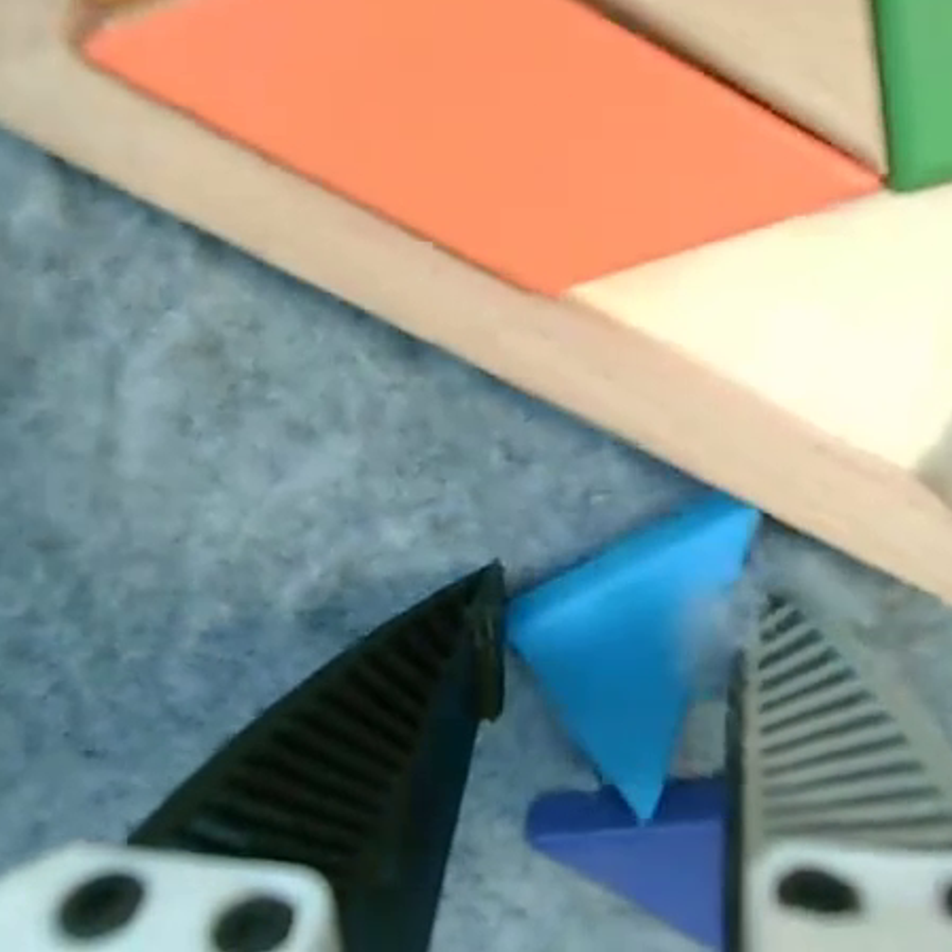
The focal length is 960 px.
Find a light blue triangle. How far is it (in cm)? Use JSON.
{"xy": [624, 647], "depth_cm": 11.4}
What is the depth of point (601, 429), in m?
0.110
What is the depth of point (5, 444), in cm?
11.5
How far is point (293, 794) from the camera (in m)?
0.090
